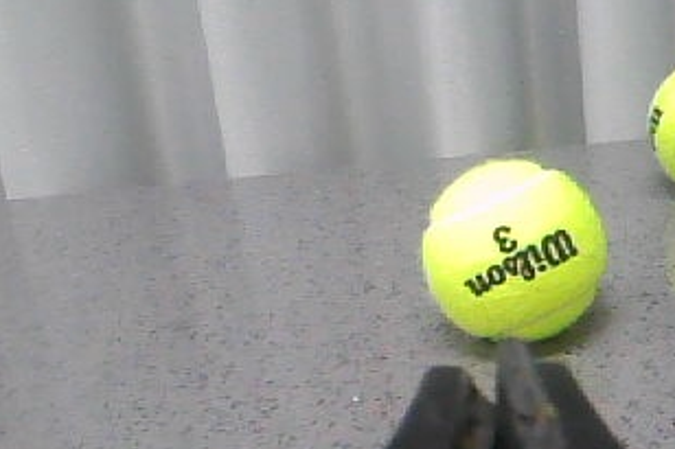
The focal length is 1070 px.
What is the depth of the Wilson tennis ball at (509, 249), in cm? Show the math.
True span ≈ 6.7 cm
Opposite edges: (424, 249), (608, 249)
Span in pixels = 608 - 424 = 184 px
Distance = focal length × true span / span in pixels = 1070 × 6.7 / 184 = 39.0 cm
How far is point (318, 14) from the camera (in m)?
0.676
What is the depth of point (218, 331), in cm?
44.5
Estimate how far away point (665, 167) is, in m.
0.543
